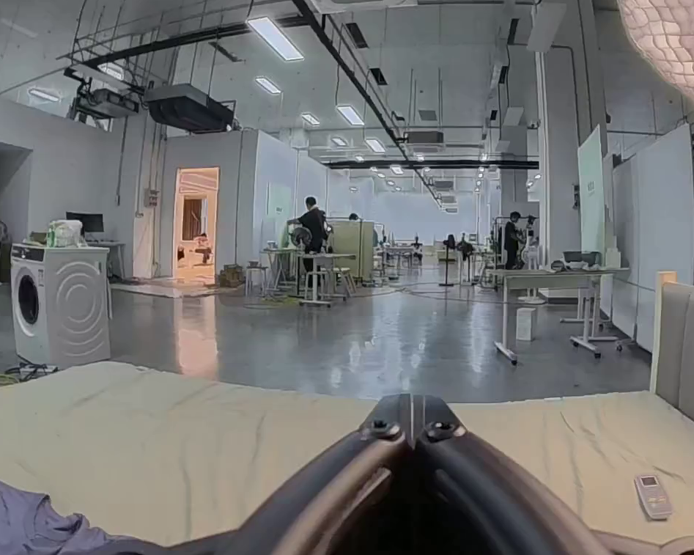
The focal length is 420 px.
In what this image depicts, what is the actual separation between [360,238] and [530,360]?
15.201 feet

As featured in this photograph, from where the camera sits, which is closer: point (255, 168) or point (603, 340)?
point (603, 340)

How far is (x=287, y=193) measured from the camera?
26.625 feet

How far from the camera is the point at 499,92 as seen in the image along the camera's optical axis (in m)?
7.167

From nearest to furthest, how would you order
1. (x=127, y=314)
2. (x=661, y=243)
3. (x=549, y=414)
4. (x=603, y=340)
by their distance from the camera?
1. (x=549, y=414)
2. (x=661, y=243)
3. (x=603, y=340)
4. (x=127, y=314)

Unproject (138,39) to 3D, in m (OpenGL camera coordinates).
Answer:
(-4.304, 4.430, -6.709)

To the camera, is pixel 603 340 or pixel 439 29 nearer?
pixel 603 340

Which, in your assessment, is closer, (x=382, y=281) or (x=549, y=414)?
(x=549, y=414)

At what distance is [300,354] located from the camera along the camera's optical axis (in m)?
3.608

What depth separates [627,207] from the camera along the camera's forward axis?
334.0cm

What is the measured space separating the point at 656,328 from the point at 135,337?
4088 mm

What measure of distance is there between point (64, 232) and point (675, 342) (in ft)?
11.569

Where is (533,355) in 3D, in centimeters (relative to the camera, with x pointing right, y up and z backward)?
(154.6, -69.8, -323.8)

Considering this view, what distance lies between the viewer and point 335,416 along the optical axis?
3.702ft

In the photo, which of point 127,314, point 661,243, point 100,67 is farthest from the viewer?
point 100,67

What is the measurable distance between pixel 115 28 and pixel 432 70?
6633 millimetres

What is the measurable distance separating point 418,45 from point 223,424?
327.29 inches

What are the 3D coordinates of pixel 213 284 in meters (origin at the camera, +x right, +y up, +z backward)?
(-2.487, -0.175, -7.573)

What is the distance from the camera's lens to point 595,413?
0.985 meters

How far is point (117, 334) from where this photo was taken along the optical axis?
12.613ft

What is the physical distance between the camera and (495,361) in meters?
3.202

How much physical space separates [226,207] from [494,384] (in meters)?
6.329

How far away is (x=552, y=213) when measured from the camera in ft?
18.366
